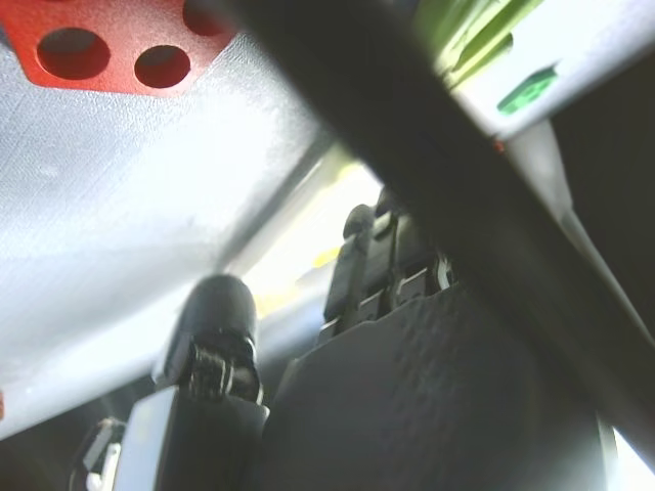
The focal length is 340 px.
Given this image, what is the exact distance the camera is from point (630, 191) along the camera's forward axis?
49.5 cm

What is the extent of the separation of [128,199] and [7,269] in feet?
0.19

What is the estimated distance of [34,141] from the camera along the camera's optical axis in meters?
0.09

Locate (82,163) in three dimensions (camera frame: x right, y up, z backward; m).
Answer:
(-0.087, 0.032, -0.108)

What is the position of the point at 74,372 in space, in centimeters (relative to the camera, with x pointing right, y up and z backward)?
(-30.6, -12.4, -36.7)

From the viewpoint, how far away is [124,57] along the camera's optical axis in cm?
7.6

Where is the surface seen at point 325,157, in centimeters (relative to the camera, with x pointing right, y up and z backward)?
(-1.4, 6.0, -19.5)

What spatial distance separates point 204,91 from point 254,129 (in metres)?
0.03

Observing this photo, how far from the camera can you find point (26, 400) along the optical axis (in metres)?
0.36

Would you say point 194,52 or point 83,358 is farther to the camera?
point 83,358

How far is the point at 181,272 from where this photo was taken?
10.10 inches

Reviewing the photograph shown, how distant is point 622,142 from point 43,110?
25.15 inches

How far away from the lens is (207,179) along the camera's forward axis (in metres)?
0.16

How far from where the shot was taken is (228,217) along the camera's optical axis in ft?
0.69

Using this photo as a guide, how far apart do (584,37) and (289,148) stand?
0.26 m

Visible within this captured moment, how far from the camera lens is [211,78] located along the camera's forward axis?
105 millimetres

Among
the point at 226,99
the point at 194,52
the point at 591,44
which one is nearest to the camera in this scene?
the point at 194,52

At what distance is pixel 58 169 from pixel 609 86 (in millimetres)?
622

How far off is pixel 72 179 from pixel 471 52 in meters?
0.15

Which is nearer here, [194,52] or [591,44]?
[194,52]

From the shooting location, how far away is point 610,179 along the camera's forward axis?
0.50m

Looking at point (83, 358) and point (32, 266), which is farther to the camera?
point (83, 358)

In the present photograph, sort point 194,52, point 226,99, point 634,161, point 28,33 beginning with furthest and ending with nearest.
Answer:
point 634,161, point 226,99, point 194,52, point 28,33
